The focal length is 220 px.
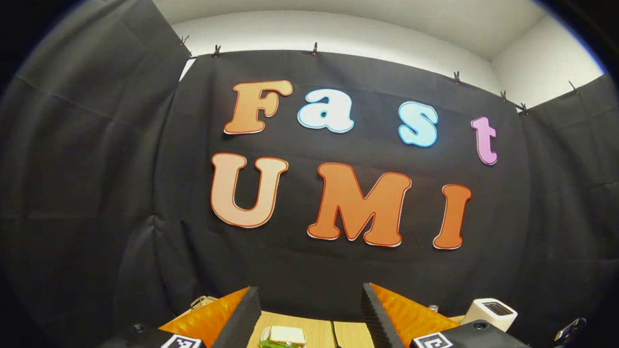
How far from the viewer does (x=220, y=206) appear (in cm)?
83.4

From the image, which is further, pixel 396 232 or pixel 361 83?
pixel 361 83

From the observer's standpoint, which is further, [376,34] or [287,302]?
[376,34]

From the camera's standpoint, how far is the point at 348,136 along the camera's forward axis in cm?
84.8

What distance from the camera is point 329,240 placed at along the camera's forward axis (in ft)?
2.566

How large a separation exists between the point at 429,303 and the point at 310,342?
59.3cm

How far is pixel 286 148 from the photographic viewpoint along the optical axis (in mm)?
858

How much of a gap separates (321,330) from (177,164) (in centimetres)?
99.0

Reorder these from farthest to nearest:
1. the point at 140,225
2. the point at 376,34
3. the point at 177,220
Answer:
the point at 376,34 → the point at 177,220 → the point at 140,225

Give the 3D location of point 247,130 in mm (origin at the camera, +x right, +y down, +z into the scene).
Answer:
(-265, -216, 902)

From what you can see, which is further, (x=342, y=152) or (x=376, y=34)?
(x=376, y=34)

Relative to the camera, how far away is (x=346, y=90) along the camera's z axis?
3.009 ft

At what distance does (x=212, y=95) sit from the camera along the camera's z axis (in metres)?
0.966

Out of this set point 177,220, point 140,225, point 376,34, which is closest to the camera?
point 140,225

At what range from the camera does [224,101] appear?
94.8 centimetres

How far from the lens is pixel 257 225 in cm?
81.4

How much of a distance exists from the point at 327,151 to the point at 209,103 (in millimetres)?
654

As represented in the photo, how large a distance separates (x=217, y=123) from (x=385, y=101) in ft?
2.507

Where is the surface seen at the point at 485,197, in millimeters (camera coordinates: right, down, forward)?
(800, 102, 749)

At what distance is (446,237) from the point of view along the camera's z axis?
2.437 ft

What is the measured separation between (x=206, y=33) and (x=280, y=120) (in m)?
2.008

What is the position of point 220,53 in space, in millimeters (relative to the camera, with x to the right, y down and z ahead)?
(-517, -822, 1037)

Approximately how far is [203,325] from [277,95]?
3.251 feet
